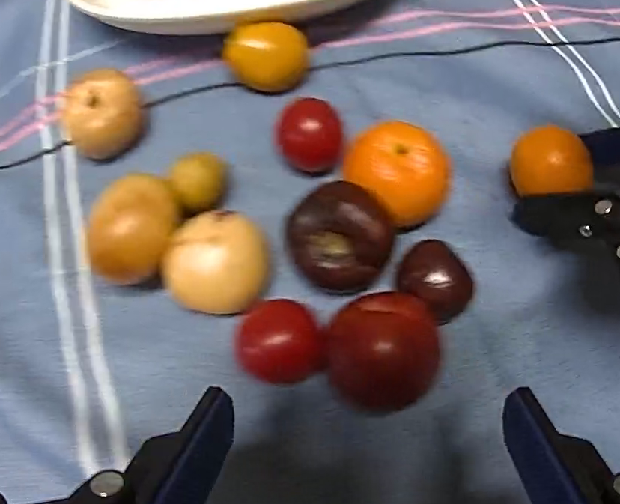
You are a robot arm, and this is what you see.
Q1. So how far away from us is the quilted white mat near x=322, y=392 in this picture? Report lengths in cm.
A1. I don't see any quilted white mat in this image.

